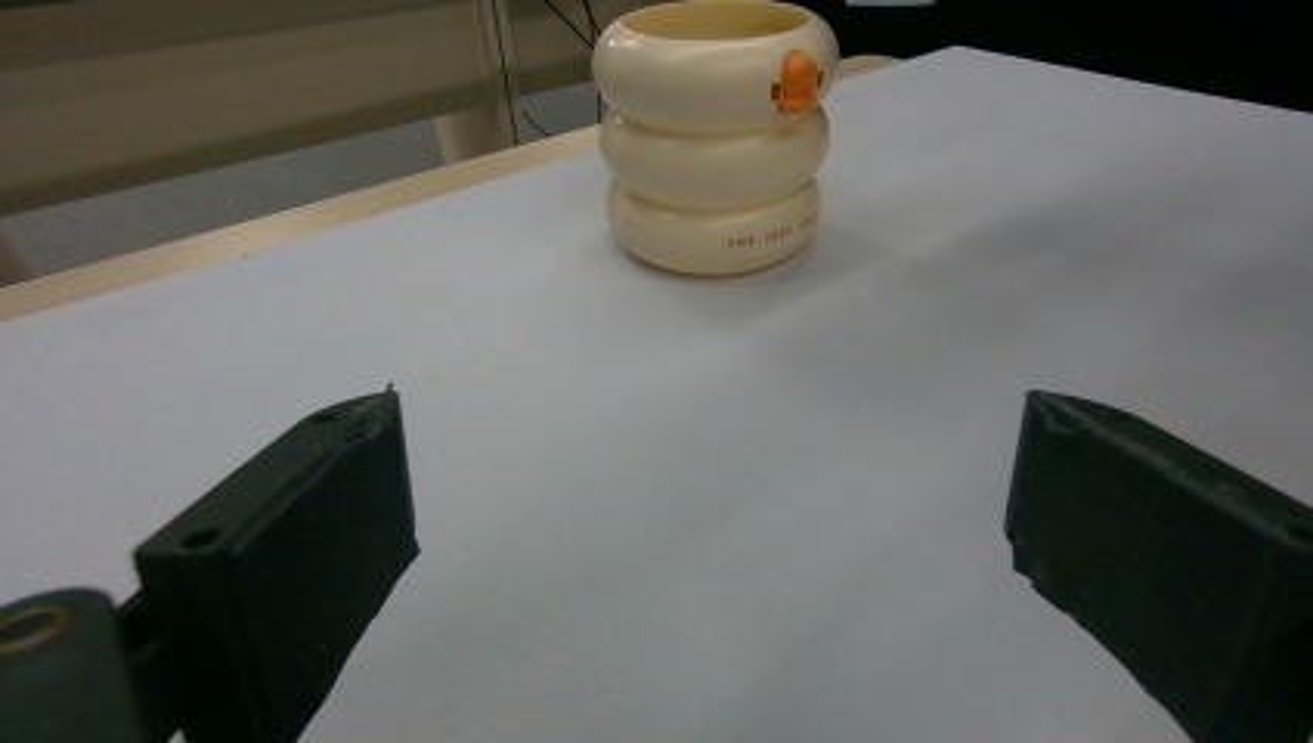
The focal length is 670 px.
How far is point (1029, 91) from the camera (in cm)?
51.5
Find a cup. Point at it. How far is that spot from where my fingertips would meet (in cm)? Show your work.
Where the fingertips would meet: at (713, 416), depth ~ 11.4 cm
Cup: at (713, 140), depth ~ 27.1 cm
Ahead = object depth - fingertip depth = 27.1 - 11.4 = 15.7 cm
Right of the fingertips ~ 1.4 cm
Down from the fingertips ~ -10.1 cm
Straight-line distance = sqrt(ahead**2 + right**2 + down**2) = sqrt(15.7**2 + 1.4**2 + (-10.1)**2) = 18.7 cm
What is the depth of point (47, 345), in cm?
28.6
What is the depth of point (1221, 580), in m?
0.063
